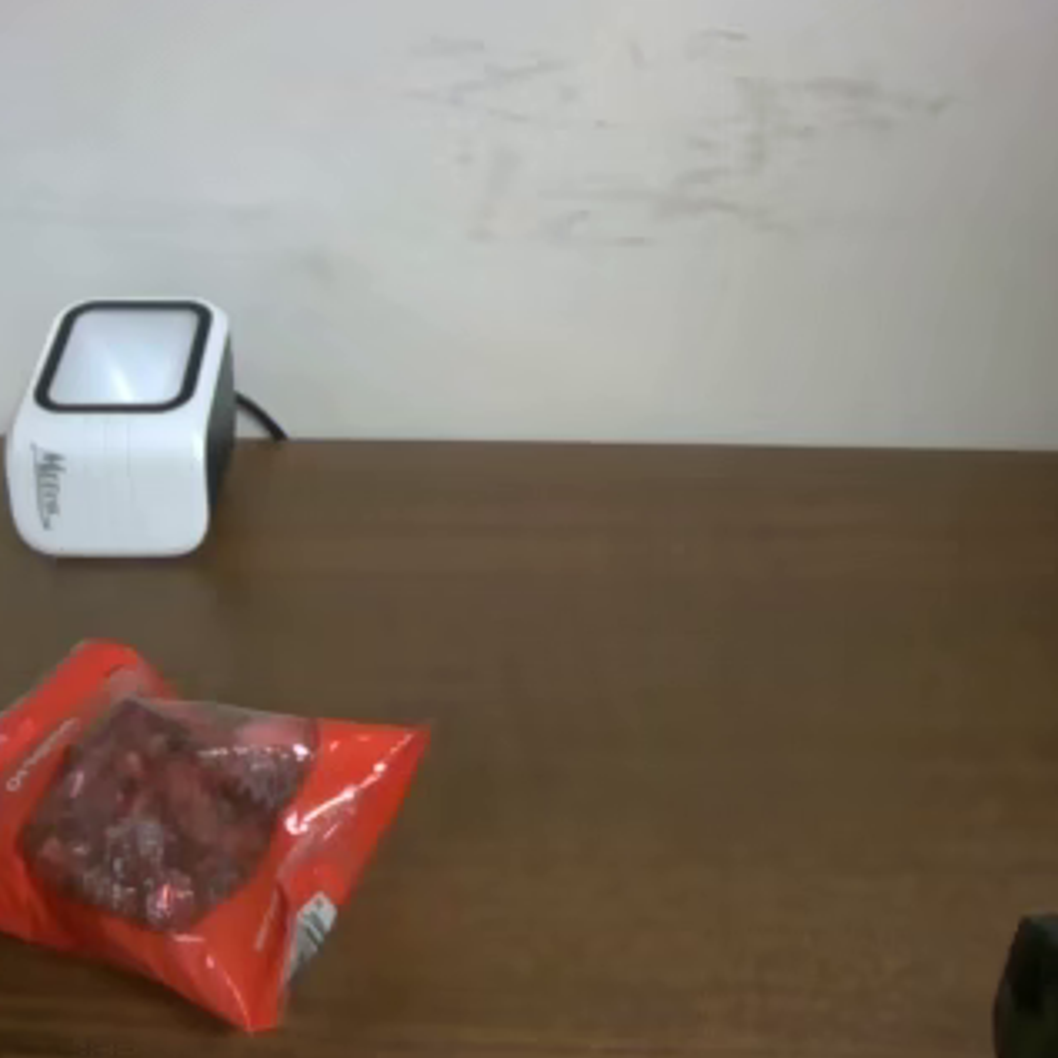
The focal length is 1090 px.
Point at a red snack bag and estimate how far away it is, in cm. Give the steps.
Pixel: (161, 822)
Edge pixels: (104, 960), (202, 704)
Size in the image = sqrt((202 - 104)**2 + (960 - 704)**2) = 274 px
Real size ~ 7.4 cm
Depth = focal length * real size / size in the image = 1090 * 7.4 / 274 = 29.4 cm
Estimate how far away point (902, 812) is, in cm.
35.8
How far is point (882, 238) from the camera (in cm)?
56.5
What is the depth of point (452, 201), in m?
0.559
